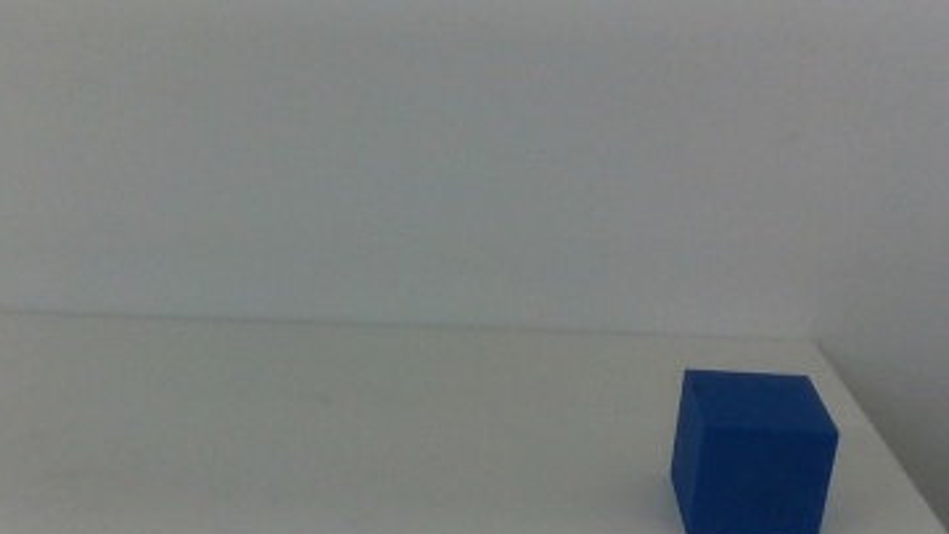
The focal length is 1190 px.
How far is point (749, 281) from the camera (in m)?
0.683
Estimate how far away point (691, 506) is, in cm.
48.3
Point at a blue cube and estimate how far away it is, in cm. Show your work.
Position in the image: (754, 426)
Endpoints: (675, 451), (831, 462)
Apparent size = √((831 - 675)² + (462 - 451)²) = 156 px
Actual size ≈ 6.0 cm
Distance = focal length × actual size / apparent size = 1190 × 6.0 / 156 = 45.8 cm
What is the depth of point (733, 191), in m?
0.662
